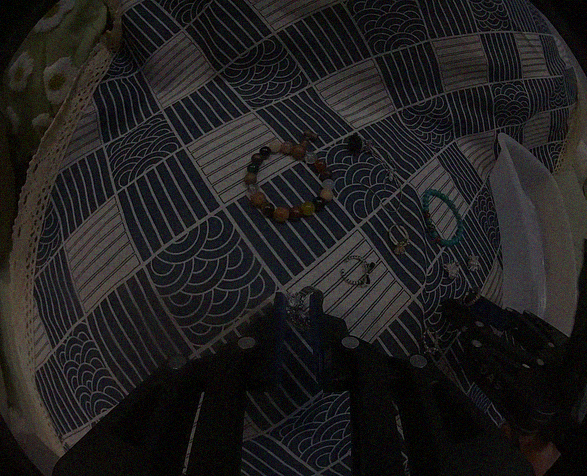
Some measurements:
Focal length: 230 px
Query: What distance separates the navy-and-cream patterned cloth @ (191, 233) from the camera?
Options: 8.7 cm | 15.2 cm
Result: 15.2 cm
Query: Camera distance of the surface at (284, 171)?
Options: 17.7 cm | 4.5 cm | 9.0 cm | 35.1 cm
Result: 17.7 cm
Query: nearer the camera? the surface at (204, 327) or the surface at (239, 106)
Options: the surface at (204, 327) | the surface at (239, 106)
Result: the surface at (204, 327)
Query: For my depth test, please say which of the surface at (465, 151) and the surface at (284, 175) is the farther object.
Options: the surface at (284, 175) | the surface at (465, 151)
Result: the surface at (465, 151)
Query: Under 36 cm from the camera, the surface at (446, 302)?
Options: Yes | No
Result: Yes
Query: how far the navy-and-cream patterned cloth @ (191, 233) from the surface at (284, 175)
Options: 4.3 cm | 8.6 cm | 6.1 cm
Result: 8.6 cm
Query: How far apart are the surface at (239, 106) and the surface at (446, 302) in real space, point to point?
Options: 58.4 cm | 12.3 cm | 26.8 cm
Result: 26.8 cm
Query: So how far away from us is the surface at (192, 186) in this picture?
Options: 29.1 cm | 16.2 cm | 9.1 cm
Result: 16.2 cm
